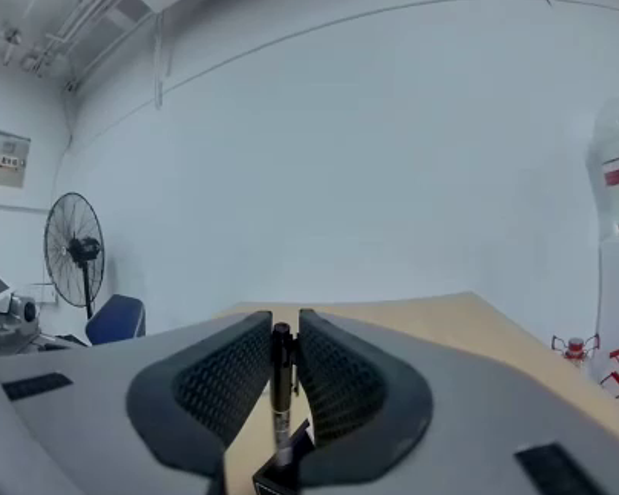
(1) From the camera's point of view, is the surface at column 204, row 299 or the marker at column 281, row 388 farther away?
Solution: surface at column 204, row 299
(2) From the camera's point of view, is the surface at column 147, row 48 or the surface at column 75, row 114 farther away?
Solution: surface at column 75, row 114
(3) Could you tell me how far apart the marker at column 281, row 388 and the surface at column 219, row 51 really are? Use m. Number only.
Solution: 1.646
